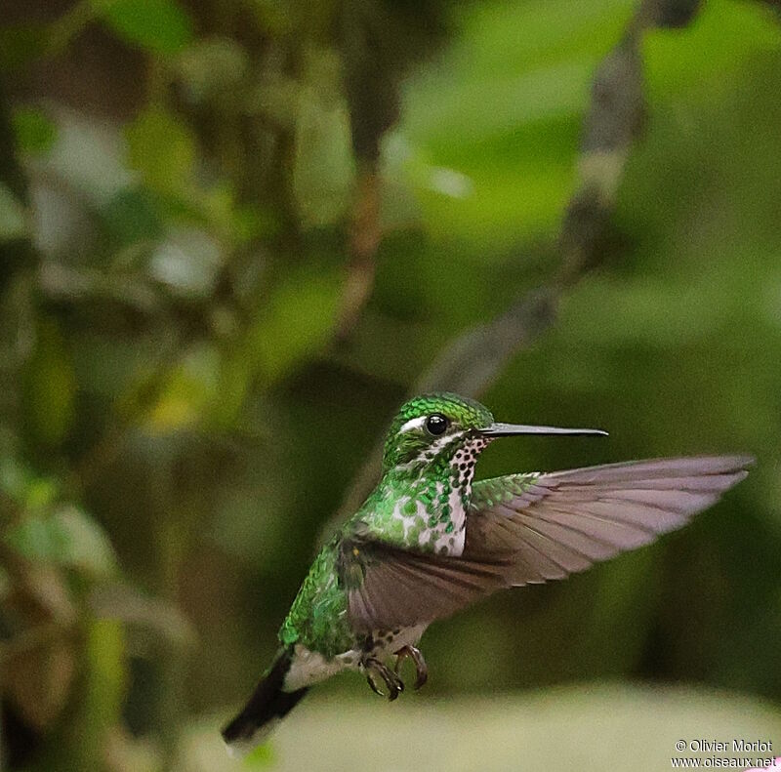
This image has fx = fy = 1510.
- depth at the spot at (x=368, y=126): 32 centimeters
- lens-to-hummingbird @ (x=457, y=545) distance: 23 centimeters
- distance camera to the spot at (x=446, y=461): 23 centimeters
- the spot at (x=411, y=561) z distance from camera: 22 centimeters
- distance camera to the spot at (x=362, y=573): 23 centimeters
- estimated 3D distance, the hummingbird @ (x=457, y=545) to the spot at (x=368, y=126): 11 centimeters
- spatial distance the spot at (x=362, y=573) to the spot at (x=446, y=461): 2 centimeters
